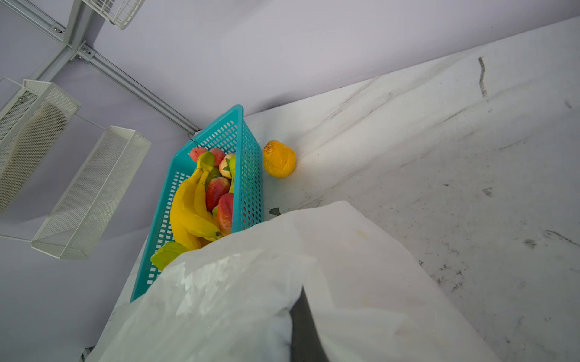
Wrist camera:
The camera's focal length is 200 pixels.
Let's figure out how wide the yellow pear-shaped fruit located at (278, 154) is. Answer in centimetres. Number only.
6.3
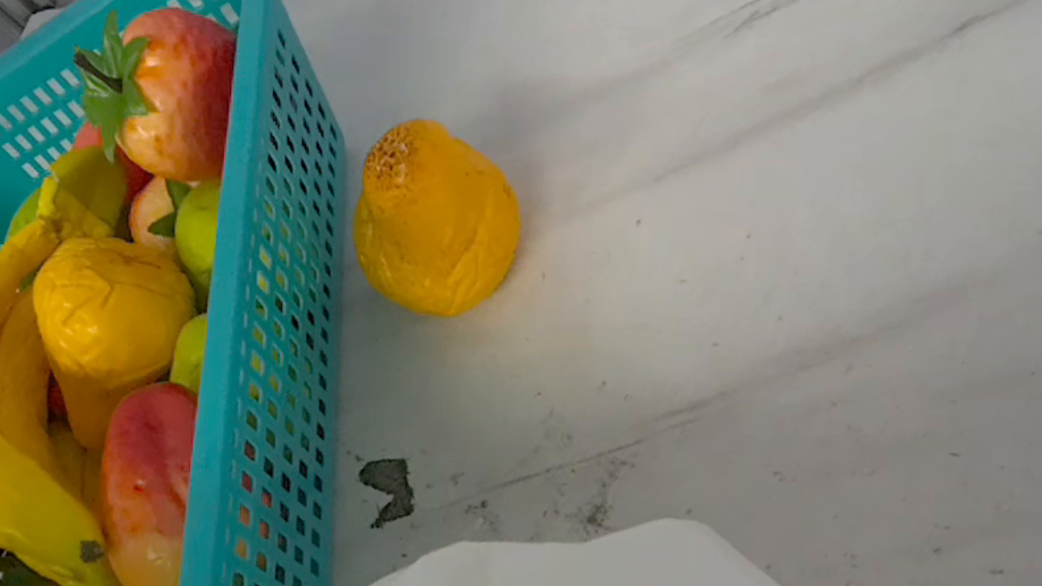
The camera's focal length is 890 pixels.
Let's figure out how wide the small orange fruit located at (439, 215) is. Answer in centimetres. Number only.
6.7
